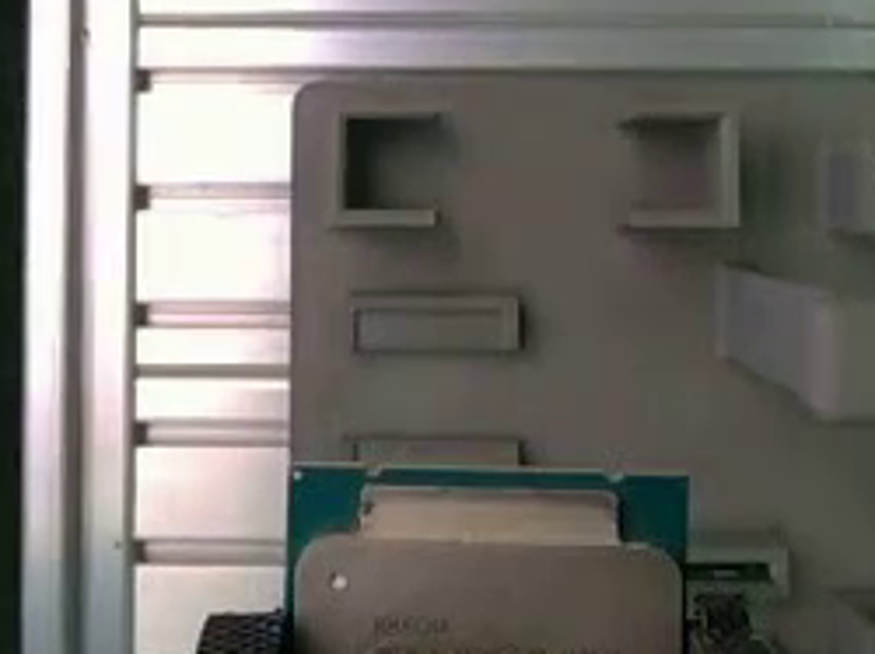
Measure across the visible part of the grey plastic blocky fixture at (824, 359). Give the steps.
Actual span ≈ 2.8 cm
Edges: (814, 411), (837, 298)
Apparent span = sqrt((837 - 814)^2 + (411 - 298)^2) = 115 px
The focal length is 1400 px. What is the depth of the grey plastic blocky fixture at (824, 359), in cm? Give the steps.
Distance = focal length * actual span / apparent span = 1400 * 2.8 / 115 = 34.1 cm
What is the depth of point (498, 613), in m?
0.15
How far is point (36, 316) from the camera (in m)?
0.47
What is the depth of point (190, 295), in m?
0.47
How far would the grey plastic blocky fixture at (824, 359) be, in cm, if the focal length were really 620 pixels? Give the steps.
Distance = focal length * actual span / apparent span = 620 * 2.8 / 115 = 15.1 cm
